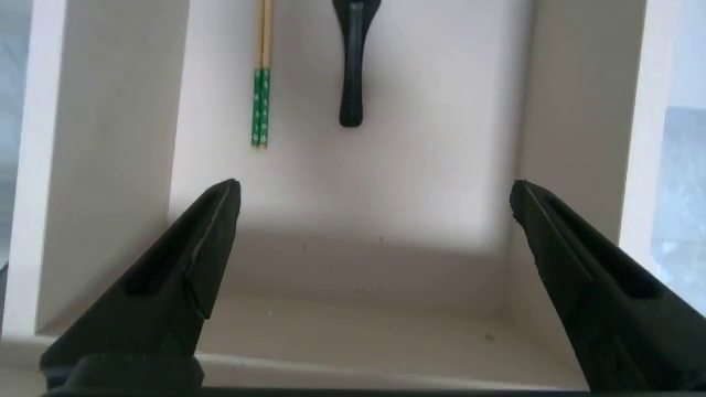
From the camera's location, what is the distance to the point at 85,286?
24.5 cm
